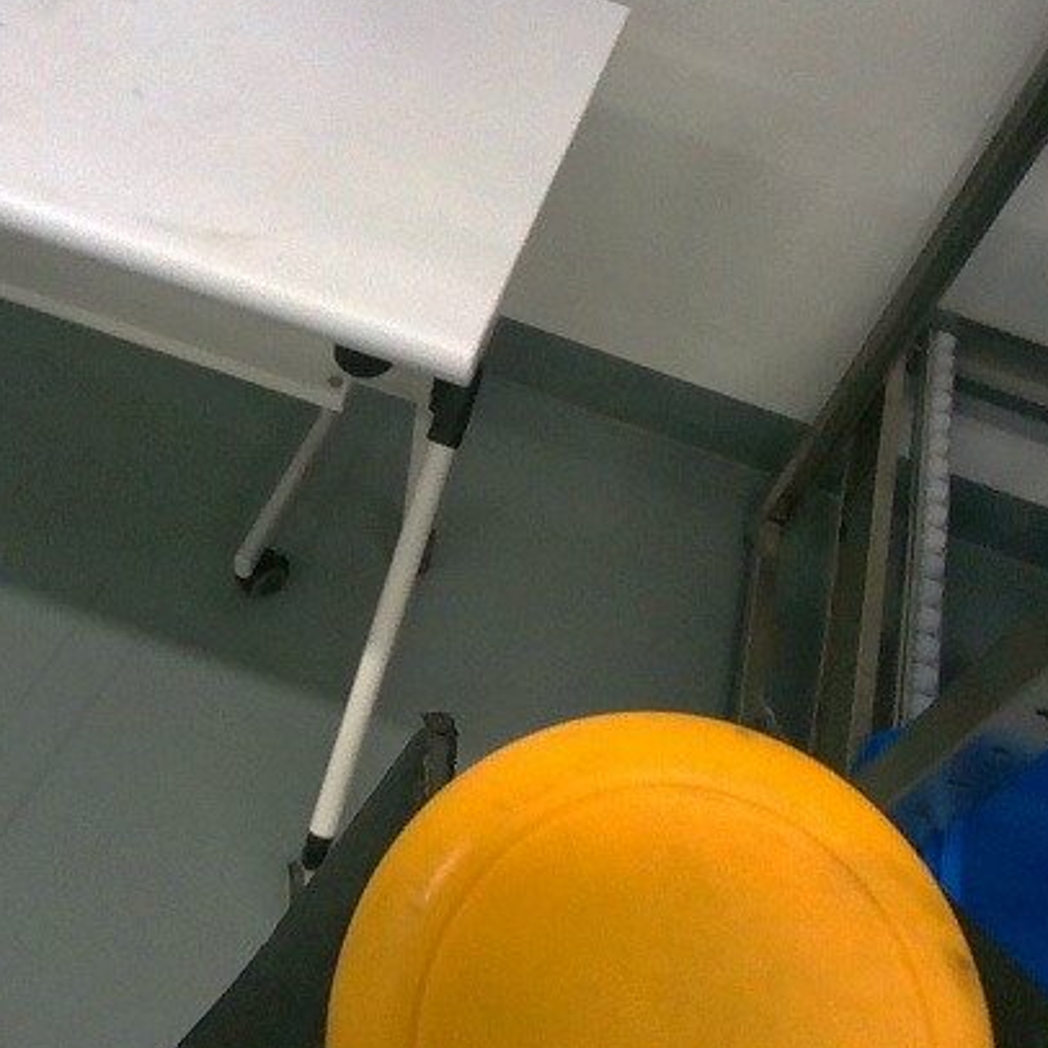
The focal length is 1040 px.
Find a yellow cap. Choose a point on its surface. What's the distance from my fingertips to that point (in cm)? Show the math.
Where the fingertips would meet: at (594, 767), depth: about 10.1 cm
Yellow cap: at (649, 917), depth: about 6.4 cm
Forward = object depth - fingertip depth = 6.4 - 10.1 = -3.7 cm
Right of the fingertips: about 0.0 cm
Down from the fingertips: about 0.1 cm
Total distance = sqrt(forward^2 + right^2 + down^2) = sqrt((-3.7)^2 + 0.0^2 + 0.1^2) = 3.7 cm
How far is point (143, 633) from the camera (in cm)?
118.3
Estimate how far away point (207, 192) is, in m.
0.564
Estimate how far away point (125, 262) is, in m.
0.531
